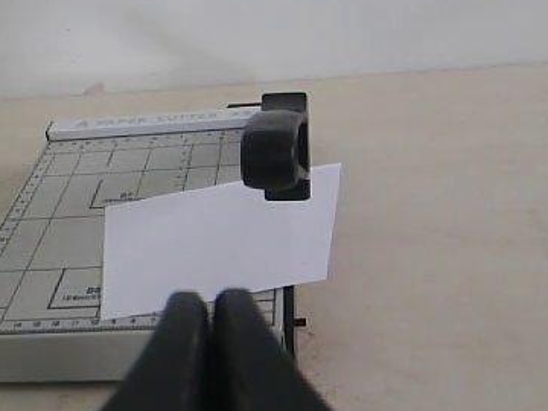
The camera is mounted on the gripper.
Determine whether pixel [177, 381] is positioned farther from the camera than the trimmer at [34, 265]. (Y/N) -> N
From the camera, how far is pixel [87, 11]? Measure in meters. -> 0.660 m
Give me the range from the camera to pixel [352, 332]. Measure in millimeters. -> 415 mm
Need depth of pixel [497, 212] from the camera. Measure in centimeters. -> 49.5 cm
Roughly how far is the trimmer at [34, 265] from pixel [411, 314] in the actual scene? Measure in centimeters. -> 21.2 cm
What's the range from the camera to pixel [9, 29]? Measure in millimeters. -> 673 mm
